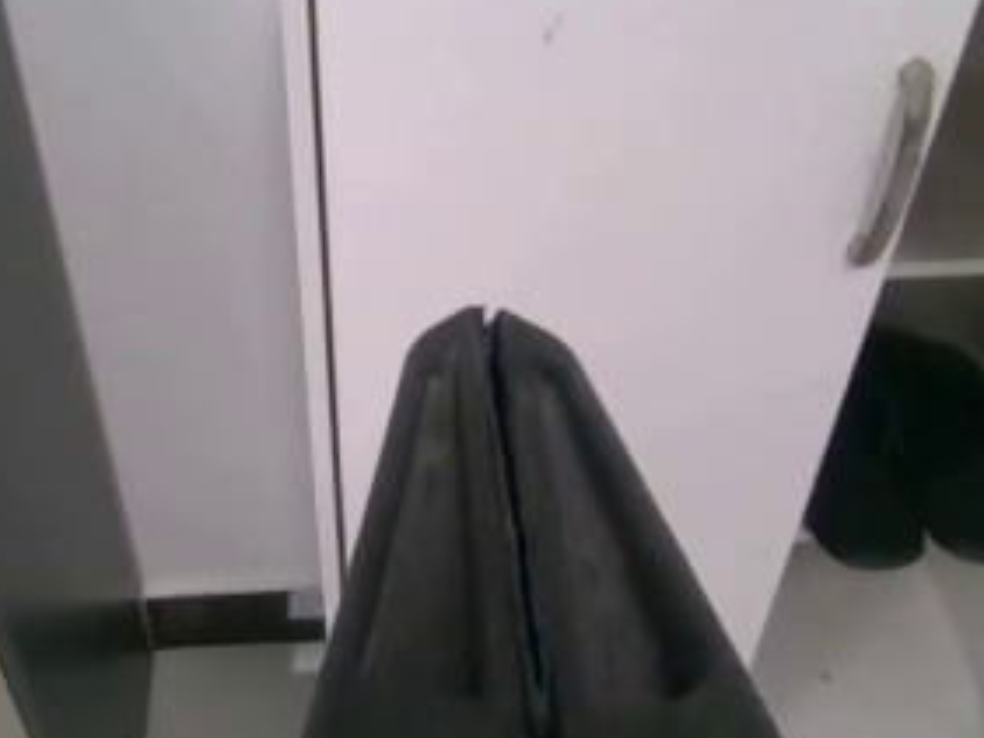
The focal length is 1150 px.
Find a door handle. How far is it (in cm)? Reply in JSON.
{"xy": [915, 75], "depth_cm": 40.0}
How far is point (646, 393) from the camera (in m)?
0.49
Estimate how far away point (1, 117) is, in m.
0.61
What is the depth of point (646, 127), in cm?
40.9
